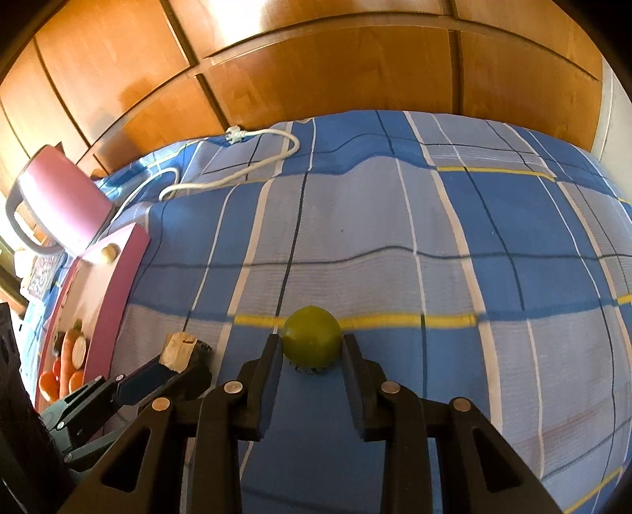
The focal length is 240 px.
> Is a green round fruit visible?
Yes.
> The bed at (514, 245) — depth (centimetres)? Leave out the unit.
13.6
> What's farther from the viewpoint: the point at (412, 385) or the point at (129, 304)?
point at (129, 304)
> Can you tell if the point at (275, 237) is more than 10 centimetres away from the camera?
Yes.
